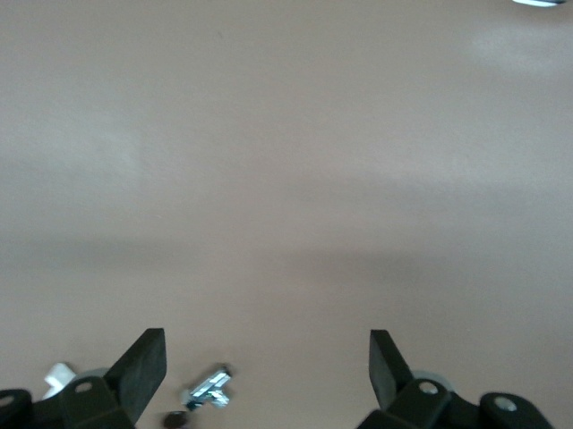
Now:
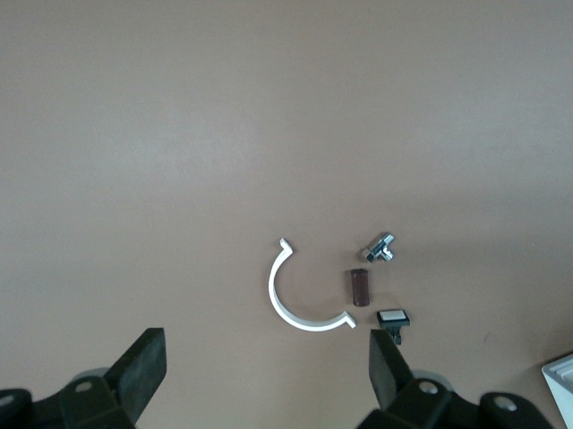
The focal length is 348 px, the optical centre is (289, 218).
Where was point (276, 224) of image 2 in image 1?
[52, 340]
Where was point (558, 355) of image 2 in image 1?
out of view
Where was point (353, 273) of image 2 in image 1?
[165, 422]
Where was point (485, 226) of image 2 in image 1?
[364, 364]
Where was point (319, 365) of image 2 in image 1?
out of view
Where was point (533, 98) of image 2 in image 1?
[442, 198]
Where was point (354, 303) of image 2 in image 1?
out of view
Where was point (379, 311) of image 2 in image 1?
out of view
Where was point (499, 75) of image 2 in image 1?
[401, 160]
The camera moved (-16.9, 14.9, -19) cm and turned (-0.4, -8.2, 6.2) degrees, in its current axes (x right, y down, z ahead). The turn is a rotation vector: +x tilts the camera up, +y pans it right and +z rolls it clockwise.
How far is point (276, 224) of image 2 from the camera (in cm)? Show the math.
In image 1: (52, 340)
Lens distortion: small
With the camera's turn undone = (52, 340) rotated by (0.4, 8.2, -6.2) degrees = (132, 348)
Disparity in x = 132 - 276 = -144 px
Pixels from centre = 132 - 289 = -157 px
Depth = (focal length * move right - pixels from centre * move ahead) / disparity = (348 * (-16.9) - (-157) * (-19)) / (-144) = (-5881.2 - 2983) / (-144) = -8864.2 / (-144) = 61.6 cm
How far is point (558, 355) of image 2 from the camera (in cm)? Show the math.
In image 1: out of view, so can't triangulate
Estimated depth ≈ 62.6 cm
